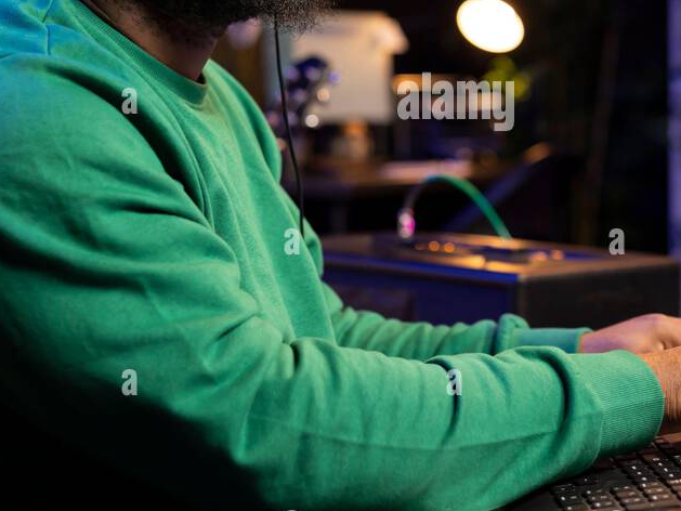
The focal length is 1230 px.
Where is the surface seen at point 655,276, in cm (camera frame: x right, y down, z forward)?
(56, 4, 217)

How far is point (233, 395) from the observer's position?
0.90 m

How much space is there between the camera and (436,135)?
5900mm

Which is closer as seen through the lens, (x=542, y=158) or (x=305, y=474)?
(x=305, y=474)

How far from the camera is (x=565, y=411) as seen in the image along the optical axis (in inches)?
40.2

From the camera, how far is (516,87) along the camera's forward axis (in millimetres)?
5649

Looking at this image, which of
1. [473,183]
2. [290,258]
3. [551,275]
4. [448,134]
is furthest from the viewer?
[448,134]

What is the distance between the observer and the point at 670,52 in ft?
18.6

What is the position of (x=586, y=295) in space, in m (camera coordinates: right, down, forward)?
(0.42, 0.07, 2.08)

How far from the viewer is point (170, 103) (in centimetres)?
118

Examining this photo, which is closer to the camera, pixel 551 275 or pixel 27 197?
pixel 27 197

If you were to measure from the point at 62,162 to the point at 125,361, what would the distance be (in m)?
0.15

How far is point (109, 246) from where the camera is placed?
36.0 inches

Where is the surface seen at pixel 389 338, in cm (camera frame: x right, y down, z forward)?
(6, 10, 149)

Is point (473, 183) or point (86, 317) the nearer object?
point (86, 317)

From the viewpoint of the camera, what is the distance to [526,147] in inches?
229

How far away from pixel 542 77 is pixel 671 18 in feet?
2.20

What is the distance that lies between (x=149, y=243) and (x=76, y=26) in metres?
0.27

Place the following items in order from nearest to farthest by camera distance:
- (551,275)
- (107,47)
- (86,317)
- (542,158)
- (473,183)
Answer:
(86,317) < (107,47) < (551,275) < (542,158) < (473,183)

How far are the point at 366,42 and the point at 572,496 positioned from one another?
442 centimetres

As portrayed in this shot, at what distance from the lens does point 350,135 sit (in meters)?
5.48

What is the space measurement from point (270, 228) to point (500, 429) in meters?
0.43
